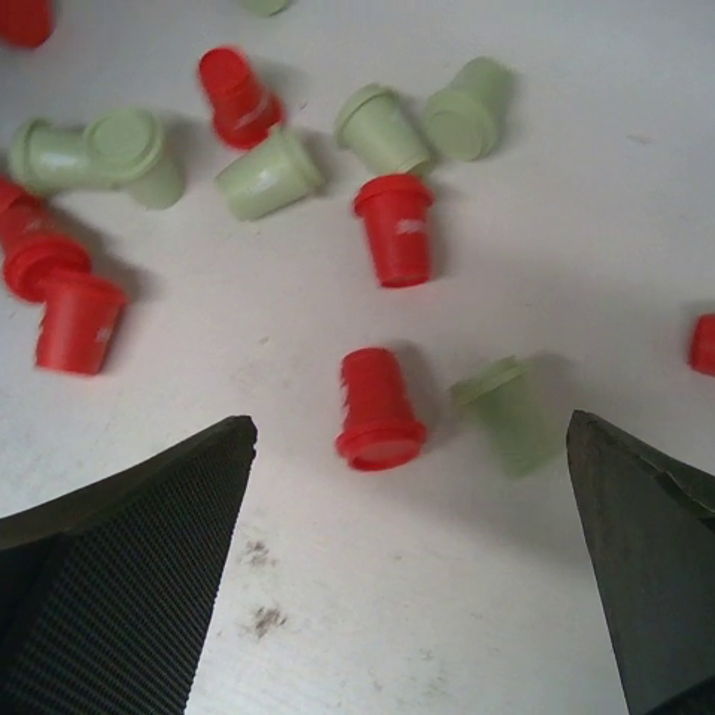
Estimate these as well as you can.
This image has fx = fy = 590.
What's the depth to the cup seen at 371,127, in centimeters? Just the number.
26.5
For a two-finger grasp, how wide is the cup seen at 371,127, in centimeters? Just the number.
2.8
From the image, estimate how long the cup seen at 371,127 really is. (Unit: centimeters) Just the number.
4.2
